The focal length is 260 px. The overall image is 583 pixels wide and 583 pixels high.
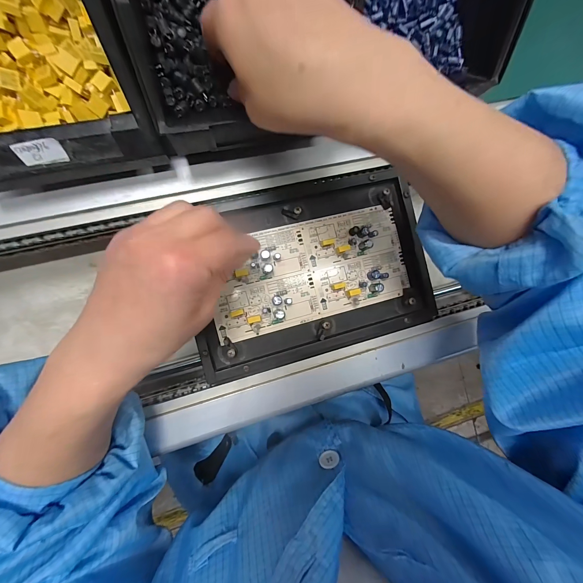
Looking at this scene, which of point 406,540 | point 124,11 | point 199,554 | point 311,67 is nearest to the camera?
point 311,67

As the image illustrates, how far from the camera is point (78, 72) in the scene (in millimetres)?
200

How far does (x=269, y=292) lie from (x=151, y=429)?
0.559ft

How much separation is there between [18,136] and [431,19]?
1.220ft

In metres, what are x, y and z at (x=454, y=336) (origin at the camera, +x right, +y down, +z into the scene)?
(0.191, 0.053, 0.307)

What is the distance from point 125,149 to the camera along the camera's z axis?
20.7 cm

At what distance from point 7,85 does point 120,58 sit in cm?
9.6

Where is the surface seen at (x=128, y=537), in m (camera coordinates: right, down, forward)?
(-0.132, 0.200, 0.213)

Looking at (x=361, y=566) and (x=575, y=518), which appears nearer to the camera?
(x=575, y=518)

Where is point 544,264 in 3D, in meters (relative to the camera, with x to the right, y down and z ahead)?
(0.138, -0.015, 0.143)

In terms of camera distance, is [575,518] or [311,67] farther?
[575,518]

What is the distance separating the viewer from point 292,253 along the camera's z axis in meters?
0.279

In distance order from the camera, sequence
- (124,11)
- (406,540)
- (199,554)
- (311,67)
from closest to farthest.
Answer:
(311,67) → (124,11) → (406,540) → (199,554)

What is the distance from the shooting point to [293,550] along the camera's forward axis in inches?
6.79

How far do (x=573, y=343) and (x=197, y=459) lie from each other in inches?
18.02

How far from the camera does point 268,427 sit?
39.3 cm

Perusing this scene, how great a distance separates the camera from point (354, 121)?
0.451 feet

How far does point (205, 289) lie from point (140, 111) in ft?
0.488

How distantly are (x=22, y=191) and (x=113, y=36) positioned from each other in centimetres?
15.9

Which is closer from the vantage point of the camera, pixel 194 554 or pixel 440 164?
pixel 440 164

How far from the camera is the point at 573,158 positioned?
0.142 meters

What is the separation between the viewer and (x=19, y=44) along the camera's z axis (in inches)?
7.65

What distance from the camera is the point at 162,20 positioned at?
0.196m
